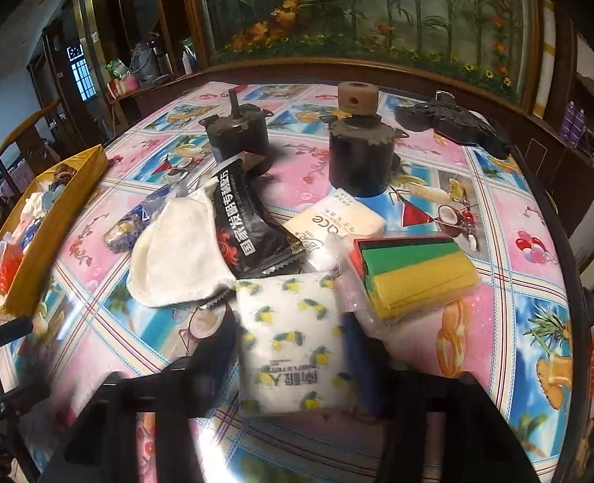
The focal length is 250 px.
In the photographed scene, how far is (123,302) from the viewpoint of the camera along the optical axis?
15.2 cm

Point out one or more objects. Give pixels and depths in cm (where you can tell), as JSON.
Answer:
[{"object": "yellow box", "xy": [54, 212]}, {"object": "black packet", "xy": [249, 224], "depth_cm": 14.1}, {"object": "white tissue pack", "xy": [340, 224], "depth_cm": 16.1}, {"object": "sponge pack", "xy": [416, 276], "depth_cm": 12.3}, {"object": "lemon tissue pack", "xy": [293, 344], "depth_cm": 10.3}, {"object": "white cloth", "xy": [173, 248], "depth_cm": 13.6}]

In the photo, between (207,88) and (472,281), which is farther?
(207,88)

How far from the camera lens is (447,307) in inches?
5.28

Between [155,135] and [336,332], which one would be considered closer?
[336,332]

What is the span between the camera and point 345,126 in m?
0.189

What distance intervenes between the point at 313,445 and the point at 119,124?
2.562 meters

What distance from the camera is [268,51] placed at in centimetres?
102.6

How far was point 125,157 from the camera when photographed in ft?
1.106

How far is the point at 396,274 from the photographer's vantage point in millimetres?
123

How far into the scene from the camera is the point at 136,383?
6.1 centimetres

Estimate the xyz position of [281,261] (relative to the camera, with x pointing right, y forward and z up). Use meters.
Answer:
(-0.009, 0.137, -0.011)

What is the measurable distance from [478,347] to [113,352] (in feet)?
0.813

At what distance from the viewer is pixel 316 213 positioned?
0.169 metres

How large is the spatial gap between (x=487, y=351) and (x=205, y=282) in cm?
18.3

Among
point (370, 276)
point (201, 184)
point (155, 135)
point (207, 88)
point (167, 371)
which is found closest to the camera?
point (167, 371)

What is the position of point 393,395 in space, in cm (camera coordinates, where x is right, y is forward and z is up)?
(3.1, 6.2, -4.8)

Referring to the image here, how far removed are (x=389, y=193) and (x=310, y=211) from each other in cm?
9.0
